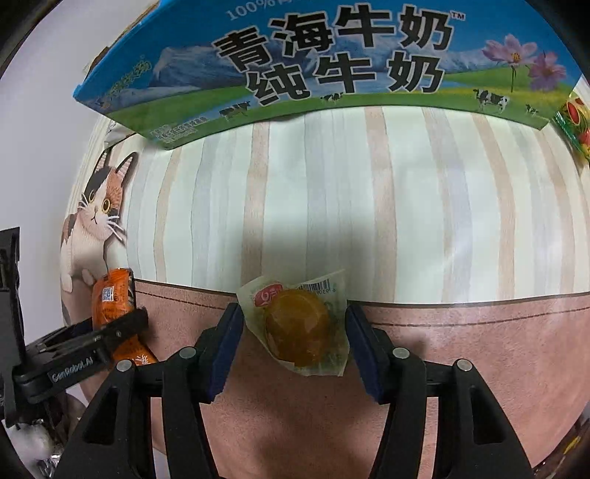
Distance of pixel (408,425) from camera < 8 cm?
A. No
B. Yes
B. Yes

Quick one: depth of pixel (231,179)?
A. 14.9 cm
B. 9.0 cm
A. 14.9 cm

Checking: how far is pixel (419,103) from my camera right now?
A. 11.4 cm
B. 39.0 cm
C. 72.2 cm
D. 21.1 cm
A. 11.4 cm

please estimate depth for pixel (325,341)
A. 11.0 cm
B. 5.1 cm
A. 11.0 cm

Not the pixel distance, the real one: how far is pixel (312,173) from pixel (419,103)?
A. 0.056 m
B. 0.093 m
B. 0.093 m

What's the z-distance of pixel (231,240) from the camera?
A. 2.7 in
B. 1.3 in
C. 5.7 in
C. 5.7 in

